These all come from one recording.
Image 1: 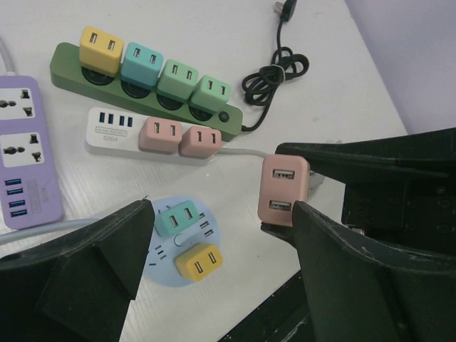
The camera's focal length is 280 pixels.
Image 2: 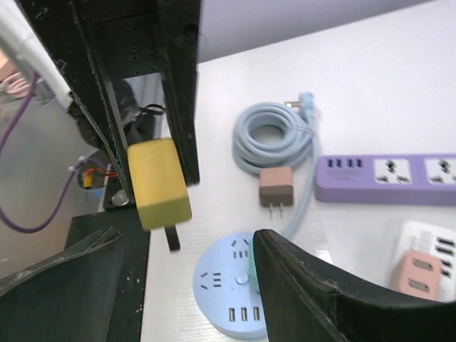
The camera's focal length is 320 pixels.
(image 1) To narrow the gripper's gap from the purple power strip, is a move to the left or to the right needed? left
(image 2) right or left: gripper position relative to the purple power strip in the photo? left
